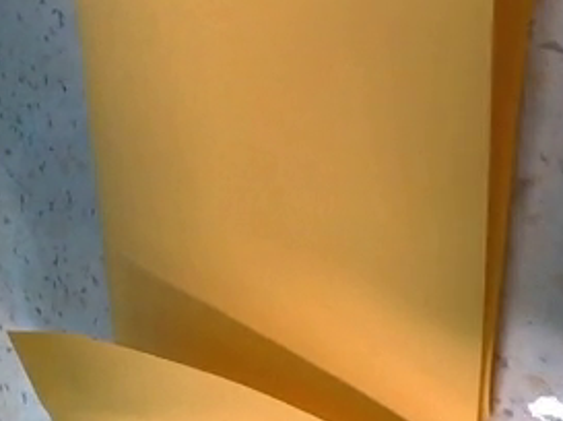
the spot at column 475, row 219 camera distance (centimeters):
10
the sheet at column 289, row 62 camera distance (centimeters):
12
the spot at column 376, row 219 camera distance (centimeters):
12
